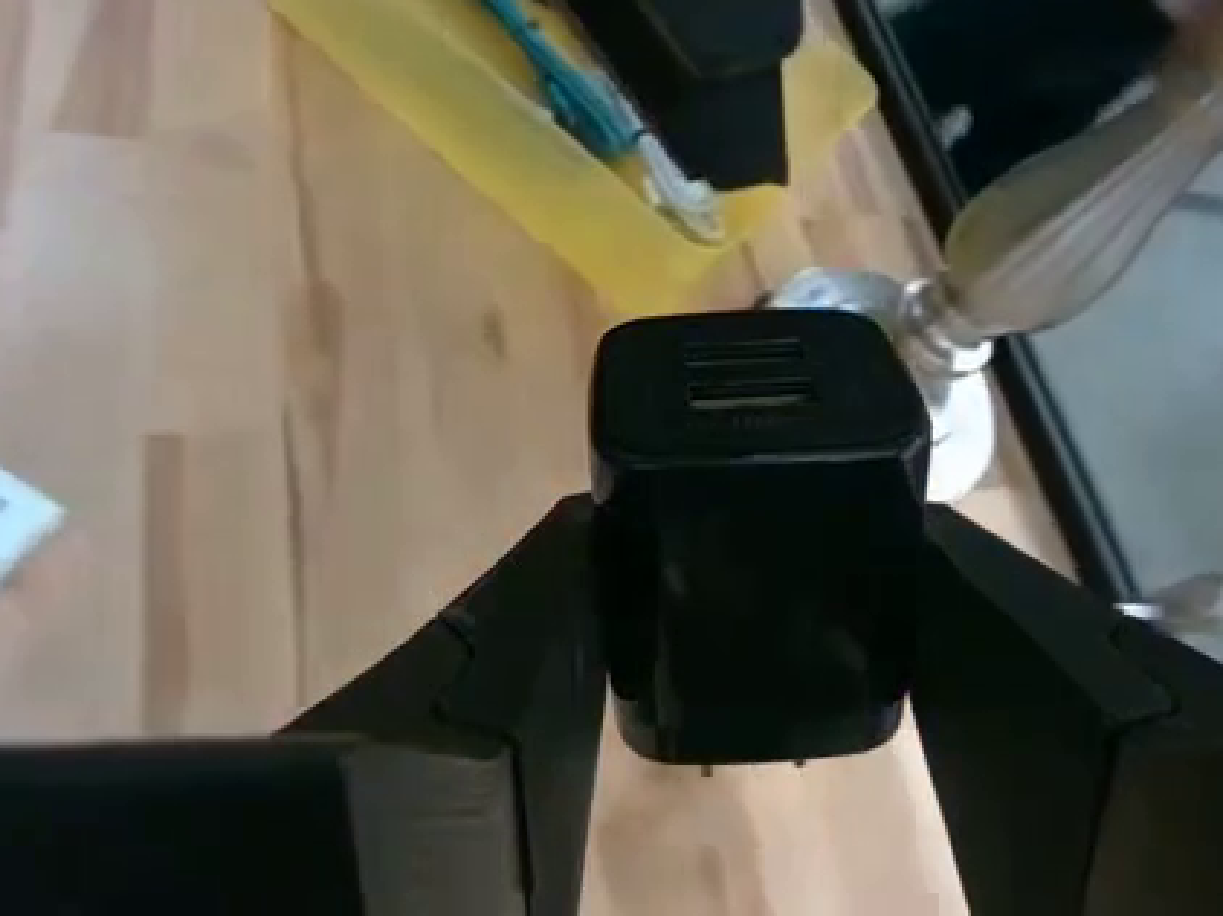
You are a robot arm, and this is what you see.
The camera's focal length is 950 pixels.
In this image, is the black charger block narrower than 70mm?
Yes.
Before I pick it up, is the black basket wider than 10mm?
I can't see the black basket here.
